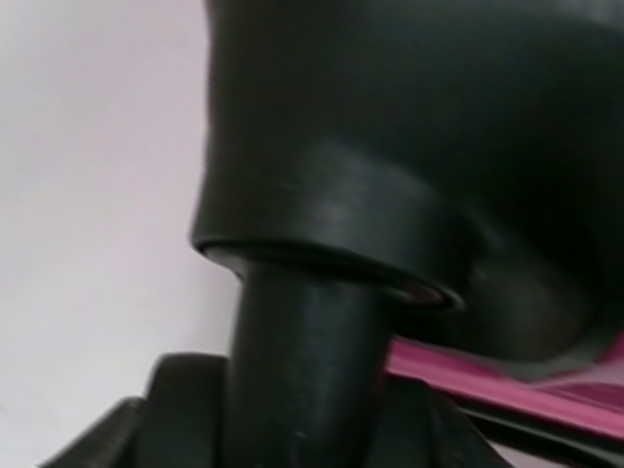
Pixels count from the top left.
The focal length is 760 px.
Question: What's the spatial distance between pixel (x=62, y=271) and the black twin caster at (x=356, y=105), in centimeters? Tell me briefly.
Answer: Close to 25.0 cm.

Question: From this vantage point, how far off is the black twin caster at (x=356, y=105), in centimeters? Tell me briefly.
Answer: Around 10.7 cm.

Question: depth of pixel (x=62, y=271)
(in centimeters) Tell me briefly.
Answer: Close to 32.6 cm.

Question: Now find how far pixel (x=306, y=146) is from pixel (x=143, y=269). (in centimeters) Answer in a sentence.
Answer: I'd say 23.1 cm.

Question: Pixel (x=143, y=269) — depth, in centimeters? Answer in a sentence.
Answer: Pixel (x=143, y=269) sits about 32.5 cm away.

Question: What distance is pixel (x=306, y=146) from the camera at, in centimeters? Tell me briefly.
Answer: Close to 10.7 cm.

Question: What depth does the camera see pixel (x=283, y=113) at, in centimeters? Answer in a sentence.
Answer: That's 10.8 cm.

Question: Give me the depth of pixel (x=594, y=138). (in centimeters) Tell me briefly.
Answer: About 10.9 cm.

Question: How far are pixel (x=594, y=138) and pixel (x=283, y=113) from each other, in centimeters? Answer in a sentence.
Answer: That's roughly 4.4 cm.

